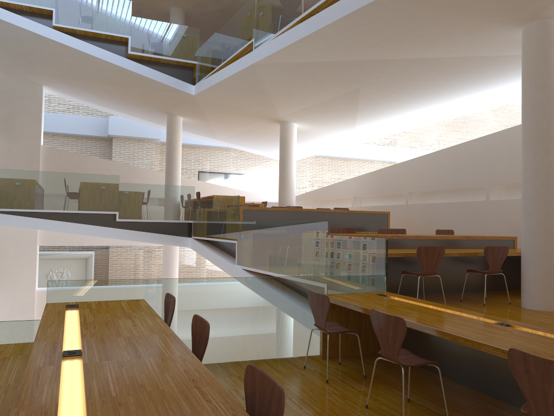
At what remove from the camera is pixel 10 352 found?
3.50m

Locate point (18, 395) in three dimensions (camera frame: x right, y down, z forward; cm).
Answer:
(-98, 71, 181)

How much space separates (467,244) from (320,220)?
2.97 m

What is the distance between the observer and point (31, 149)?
1335 centimetres

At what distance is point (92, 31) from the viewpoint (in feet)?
32.7

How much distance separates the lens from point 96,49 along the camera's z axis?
999cm

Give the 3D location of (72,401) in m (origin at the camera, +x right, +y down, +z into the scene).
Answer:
(-0.77, 0.73, 1.81)

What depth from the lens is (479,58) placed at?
22.6ft

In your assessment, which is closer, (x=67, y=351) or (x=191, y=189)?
(x=67, y=351)

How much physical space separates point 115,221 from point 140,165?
488cm

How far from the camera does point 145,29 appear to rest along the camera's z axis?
34.1 ft

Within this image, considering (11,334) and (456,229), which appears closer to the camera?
(11,334)

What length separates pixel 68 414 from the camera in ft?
5.57

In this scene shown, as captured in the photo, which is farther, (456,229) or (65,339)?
(456,229)

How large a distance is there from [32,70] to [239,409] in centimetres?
1283

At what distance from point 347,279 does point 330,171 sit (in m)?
9.18

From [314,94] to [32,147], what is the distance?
28.1 ft

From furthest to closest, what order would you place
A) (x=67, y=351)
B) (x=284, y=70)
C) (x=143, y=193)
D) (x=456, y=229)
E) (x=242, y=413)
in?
1. (x=143, y=193)
2. (x=456, y=229)
3. (x=284, y=70)
4. (x=67, y=351)
5. (x=242, y=413)

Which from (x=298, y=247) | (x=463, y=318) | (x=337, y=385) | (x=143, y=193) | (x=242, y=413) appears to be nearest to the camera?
(x=242, y=413)

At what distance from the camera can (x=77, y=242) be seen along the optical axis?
45.5 feet

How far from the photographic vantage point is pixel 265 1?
7.73m

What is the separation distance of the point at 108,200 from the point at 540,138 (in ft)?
26.2

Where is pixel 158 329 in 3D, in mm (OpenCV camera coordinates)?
(-733, 750, 2975)
